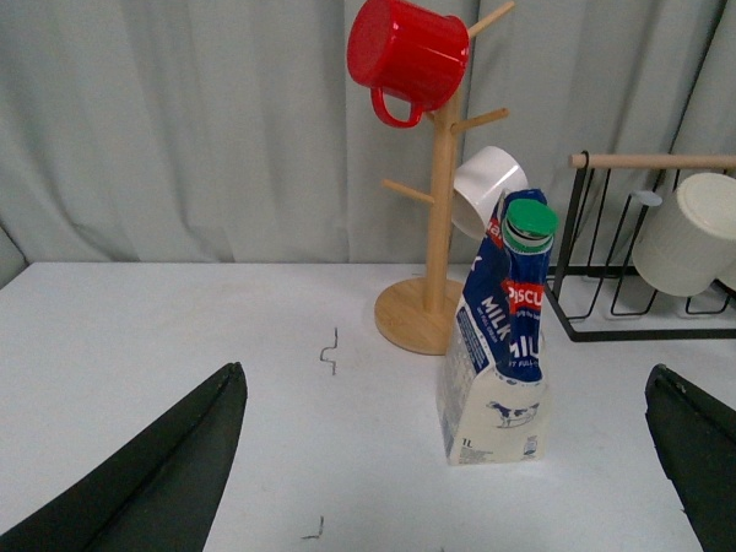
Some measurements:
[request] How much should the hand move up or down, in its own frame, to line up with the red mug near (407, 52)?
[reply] Up: 2.7 centimetres.
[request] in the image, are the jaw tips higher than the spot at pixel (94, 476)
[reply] Yep.
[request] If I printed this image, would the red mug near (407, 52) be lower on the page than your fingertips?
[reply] Nope.
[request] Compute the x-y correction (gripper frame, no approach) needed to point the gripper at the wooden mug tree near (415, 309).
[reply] Right: 1.6 centimetres, down: 23.5 centimetres.
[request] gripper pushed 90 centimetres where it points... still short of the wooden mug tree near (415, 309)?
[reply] Nope.
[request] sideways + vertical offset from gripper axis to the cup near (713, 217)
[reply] Right: 26.4 centimetres, down: 10.2 centimetres.
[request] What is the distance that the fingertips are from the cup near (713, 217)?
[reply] About 41.1 centimetres.
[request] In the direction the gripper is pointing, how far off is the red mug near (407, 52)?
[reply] About 29.7 centimetres.
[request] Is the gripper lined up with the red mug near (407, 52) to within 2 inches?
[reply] Yep.
